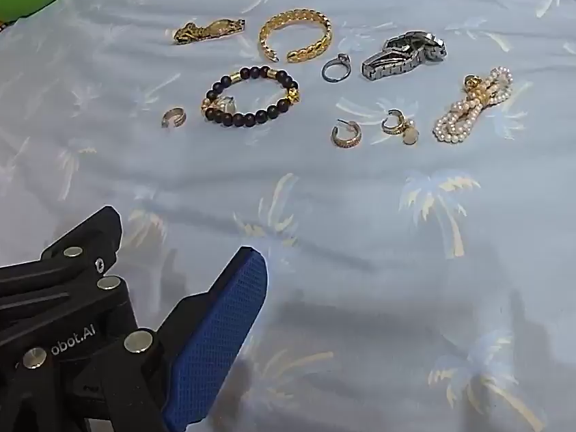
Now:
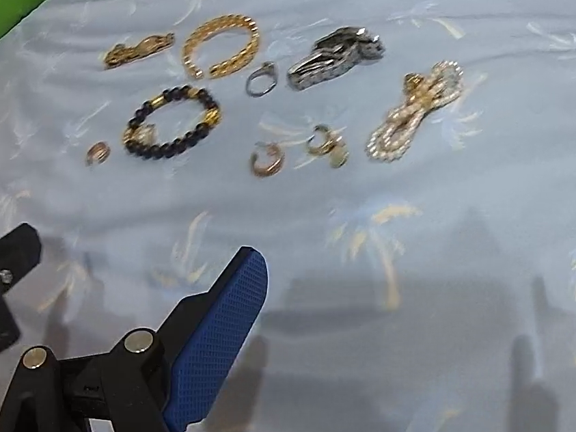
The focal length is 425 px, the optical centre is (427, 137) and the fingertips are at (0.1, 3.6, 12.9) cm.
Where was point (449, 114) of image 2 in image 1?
[500, 111]
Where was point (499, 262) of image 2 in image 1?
[542, 229]
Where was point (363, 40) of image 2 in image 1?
[429, 44]
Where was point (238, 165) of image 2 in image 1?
[319, 137]
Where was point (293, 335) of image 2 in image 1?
[372, 277]
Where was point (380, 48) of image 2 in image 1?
[443, 52]
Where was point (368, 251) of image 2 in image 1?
[437, 213]
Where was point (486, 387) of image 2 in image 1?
[533, 324]
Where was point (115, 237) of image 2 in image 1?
[197, 192]
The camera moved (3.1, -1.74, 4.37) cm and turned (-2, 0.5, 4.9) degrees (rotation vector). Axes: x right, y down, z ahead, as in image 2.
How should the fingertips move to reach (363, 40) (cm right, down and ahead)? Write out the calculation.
In image 1: (429, 44)
Lens distortion: small
Corrected for the turn = (429, 44) rotated by (2, -0.5, -4.9) degrees = (417, 29)
Shift in x = 417 − 363 = 54 px
Pixels from centre = 417 − 427 = -10 px
Depth = (focal length × move right − pixels from centre × move ahead) ÷ shift = (425 × 3.1 − (-10) × 4.37) ÷ 54 = (1317.5 − (-43.7)) ÷ 54 = 1361.2 ÷ 54 = 25.2 cm
Right of the camera ≈ -3.9 cm
Down from the camera ≈ -5.9 cm
From the fingertips = (right, down, depth) − fingertips = (-3.9, -5.9, 25.2) − (0.1, 3.6, 12.9) = (-4.0, -9.5, 12.3) cm
Between the fingers? no
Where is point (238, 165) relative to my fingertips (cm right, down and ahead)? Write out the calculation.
In image 1: (319, 137)
Lens distortion: too large to triangulate
Estimated depth ≈ 20.5 cm
Right of the camera ≈ -9.8 cm
Down from the camera ≈ 1.4 cm
From the fingertips = (right, down, depth) − fingertips = (-9.8, 1.4, 20.5) − (0.1, 3.6, 12.9) = (-9.9, -2.2, 7.6) cm
Between the fingers? no
